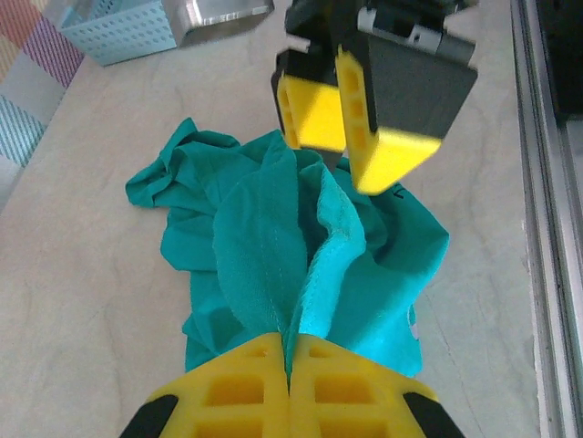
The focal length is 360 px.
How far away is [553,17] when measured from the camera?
390 mm

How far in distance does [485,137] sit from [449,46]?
0.850 feet

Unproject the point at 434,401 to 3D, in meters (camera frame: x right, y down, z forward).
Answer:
(0.025, 0.031, 0.061)

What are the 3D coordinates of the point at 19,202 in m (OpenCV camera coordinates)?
(-0.413, -0.028, 0.548)

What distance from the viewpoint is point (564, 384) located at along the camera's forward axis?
10.62 inches

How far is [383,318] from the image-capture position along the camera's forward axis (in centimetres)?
24.4

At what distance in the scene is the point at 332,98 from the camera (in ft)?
0.693

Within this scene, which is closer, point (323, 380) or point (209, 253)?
point (323, 380)

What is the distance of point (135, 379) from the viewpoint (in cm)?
37.2

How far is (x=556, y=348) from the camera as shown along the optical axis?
0.917 feet

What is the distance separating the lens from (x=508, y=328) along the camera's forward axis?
29.4 centimetres

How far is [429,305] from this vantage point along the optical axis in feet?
1.046

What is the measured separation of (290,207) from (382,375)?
0.073 m

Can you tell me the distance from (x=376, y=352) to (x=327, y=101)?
0.173m

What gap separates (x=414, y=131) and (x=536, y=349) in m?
0.242

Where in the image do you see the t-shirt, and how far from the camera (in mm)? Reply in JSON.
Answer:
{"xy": [273, 246], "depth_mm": 121}

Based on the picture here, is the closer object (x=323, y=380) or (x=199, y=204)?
(x=323, y=380)

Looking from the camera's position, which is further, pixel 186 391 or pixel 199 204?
pixel 199 204
